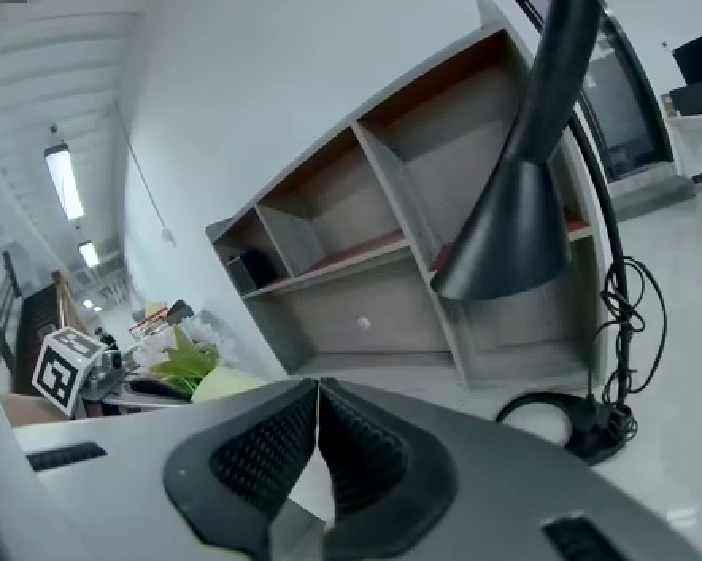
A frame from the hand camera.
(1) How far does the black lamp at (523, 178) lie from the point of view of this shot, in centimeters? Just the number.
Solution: 17.5
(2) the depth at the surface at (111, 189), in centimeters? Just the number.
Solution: 209.0
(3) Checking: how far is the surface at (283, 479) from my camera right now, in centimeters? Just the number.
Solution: 7.4
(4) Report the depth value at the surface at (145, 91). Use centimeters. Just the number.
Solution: 86.4
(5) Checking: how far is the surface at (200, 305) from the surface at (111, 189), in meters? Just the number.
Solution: 2.391
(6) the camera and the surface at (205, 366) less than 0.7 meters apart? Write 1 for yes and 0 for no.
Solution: 1
